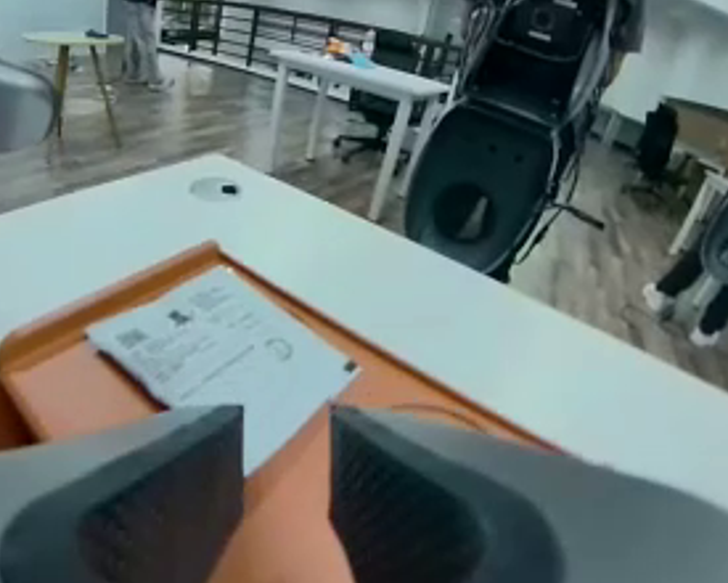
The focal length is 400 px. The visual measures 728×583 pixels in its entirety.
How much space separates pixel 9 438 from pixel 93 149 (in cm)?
260.6

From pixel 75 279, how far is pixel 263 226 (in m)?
0.195

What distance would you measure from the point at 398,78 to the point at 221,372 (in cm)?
212.3

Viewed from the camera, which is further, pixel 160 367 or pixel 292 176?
pixel 292 176

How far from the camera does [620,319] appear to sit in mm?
1975

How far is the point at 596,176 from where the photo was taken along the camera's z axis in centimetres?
446.4

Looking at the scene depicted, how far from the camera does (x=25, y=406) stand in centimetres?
12.2

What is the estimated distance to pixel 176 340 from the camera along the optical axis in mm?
160

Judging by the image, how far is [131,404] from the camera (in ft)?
0.463

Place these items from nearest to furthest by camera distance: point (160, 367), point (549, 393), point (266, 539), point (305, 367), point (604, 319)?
point (266, 539), point (160, 367), point (305, 367), point (549, 393), point (604, 319)

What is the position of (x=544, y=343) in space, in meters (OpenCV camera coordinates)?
(0.170, 0.052, 0.378)

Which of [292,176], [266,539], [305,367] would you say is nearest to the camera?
[266,539]

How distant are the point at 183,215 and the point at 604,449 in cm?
43.0

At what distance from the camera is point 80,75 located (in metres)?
3.229

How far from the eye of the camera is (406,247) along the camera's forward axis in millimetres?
447

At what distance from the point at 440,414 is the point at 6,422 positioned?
0.197 metres

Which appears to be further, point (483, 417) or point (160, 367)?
point (483, 417)

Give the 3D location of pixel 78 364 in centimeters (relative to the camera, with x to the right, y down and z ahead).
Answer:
(-11.7, 3.6, 14.4)

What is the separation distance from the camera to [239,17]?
4.472 metres

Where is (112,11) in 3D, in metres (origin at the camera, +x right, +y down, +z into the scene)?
(-3.431, -3.819, 3.967)

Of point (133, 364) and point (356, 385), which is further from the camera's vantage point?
point (356, 385)

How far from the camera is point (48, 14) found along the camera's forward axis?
10.688ft

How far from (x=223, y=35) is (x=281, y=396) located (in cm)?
610.8
